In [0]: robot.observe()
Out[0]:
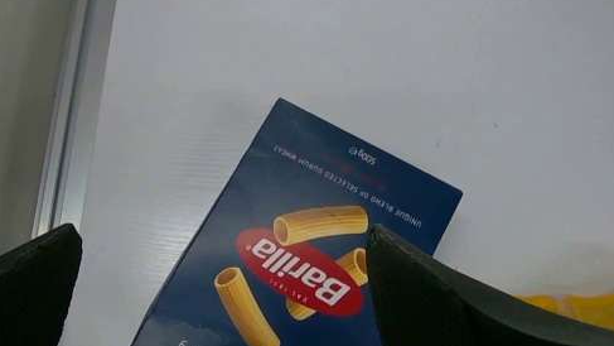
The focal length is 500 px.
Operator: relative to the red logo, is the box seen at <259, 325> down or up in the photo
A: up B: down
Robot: B: down
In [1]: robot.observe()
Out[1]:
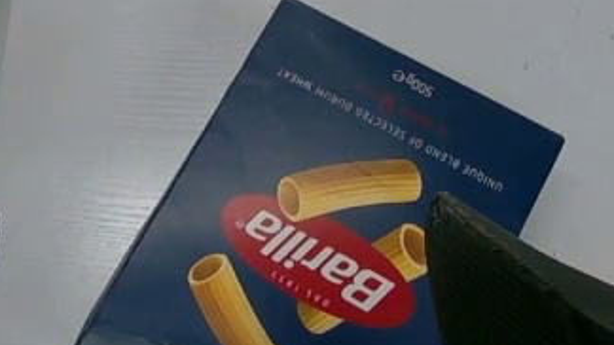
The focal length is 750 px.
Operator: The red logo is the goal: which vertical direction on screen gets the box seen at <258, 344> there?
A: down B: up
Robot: B: up
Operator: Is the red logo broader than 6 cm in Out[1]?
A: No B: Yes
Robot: A: No
